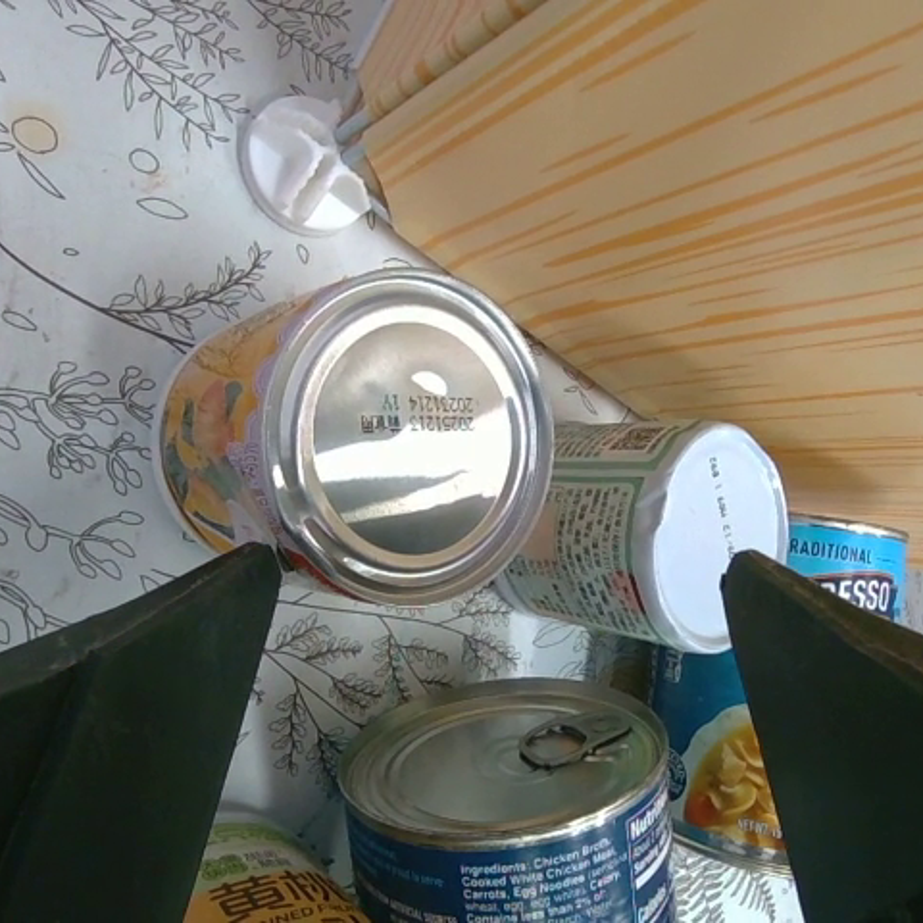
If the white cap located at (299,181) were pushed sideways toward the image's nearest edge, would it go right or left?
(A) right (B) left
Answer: B
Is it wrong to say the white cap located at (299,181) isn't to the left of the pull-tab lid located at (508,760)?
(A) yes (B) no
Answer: A
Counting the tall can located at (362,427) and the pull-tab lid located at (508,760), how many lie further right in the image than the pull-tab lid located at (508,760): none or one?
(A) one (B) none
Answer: B
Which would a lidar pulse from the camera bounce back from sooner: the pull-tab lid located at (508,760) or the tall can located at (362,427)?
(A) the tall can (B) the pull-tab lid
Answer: A
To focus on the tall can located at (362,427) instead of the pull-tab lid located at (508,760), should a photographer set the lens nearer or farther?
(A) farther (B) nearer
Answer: B
